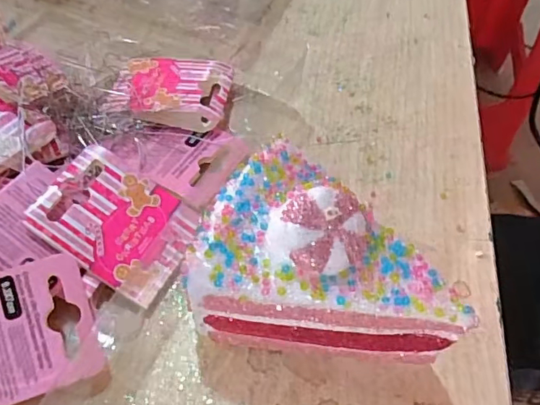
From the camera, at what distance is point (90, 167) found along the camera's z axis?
0.672 feet

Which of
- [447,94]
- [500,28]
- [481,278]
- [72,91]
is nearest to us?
[481,278]

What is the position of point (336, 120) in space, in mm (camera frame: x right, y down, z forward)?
(33, -41, 259)

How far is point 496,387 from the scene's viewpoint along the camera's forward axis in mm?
190

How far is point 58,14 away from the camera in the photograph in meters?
0.29

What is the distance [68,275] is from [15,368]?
3.5cm

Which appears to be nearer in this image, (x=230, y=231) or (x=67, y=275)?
(x=230, y=231)

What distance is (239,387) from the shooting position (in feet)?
0.60

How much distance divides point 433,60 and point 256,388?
200 millimetres

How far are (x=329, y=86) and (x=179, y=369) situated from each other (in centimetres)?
16.3

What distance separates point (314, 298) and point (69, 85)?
0.546 ft

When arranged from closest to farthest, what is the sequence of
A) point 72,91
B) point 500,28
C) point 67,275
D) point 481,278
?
point 67,275
point 481,278
point 72,91
point 500,28

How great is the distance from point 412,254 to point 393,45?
0.17 meters

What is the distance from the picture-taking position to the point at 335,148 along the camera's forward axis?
0.25 metres

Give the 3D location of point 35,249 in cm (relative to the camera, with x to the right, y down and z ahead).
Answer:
(-9.0, 1.8, 19.2)

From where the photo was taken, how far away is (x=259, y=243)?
0.16 meters

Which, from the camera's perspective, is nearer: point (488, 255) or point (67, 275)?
point (67, 275)

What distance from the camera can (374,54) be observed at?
0.29m

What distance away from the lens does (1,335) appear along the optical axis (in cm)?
17.2

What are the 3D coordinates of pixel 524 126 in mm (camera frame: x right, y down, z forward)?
(520, -156, 1075)

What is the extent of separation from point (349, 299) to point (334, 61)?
17.0cm

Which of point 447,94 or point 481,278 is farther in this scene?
point 447,94

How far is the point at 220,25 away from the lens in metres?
0.29
